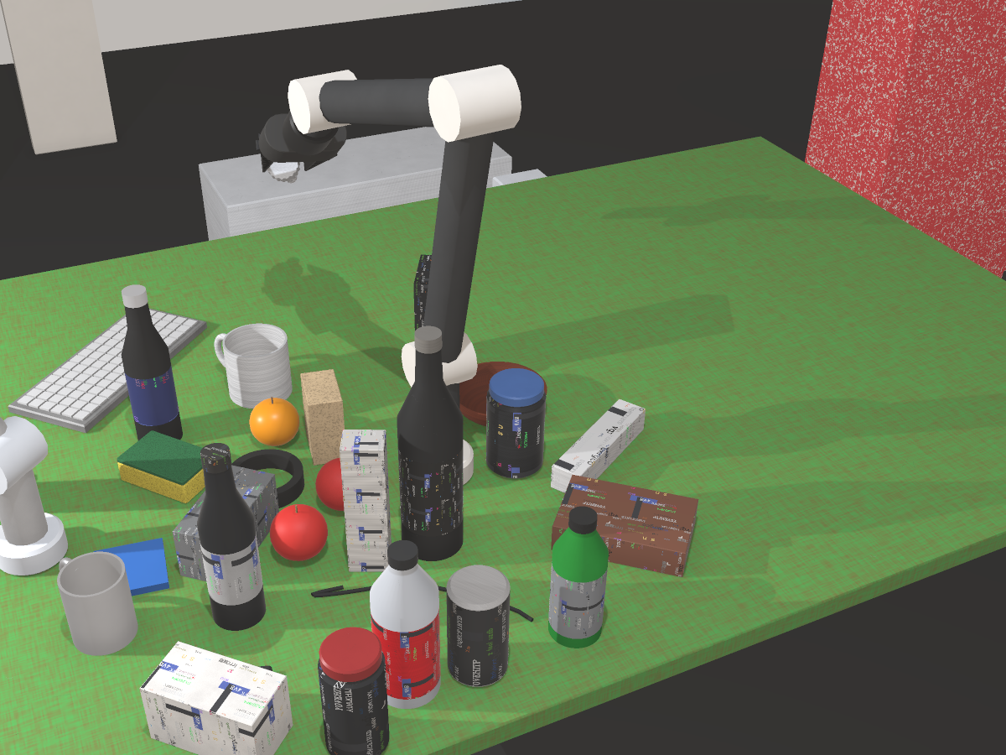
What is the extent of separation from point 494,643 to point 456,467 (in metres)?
0.223

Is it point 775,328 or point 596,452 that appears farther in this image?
point 775,328

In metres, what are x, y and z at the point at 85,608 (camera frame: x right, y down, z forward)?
(-0.443, 0.245, 1.226)

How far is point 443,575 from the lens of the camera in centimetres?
138.0

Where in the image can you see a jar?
(354, 693)

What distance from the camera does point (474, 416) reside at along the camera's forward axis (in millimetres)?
1587

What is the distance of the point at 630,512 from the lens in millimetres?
1421

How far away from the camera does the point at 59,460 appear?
1548mm

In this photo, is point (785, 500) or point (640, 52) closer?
point (785, 500)

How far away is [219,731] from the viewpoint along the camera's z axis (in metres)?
1.124

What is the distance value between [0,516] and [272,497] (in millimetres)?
311

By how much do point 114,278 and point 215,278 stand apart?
0.171 m

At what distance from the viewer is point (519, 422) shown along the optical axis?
4.837 feet

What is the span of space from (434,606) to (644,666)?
26.4cm

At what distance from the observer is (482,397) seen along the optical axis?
1678 millimetres

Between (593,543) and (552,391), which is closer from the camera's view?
(593,543)

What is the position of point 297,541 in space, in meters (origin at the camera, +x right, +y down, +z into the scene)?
(-0.242, 0.192, 1.357)

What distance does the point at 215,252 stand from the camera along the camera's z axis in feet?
6.691
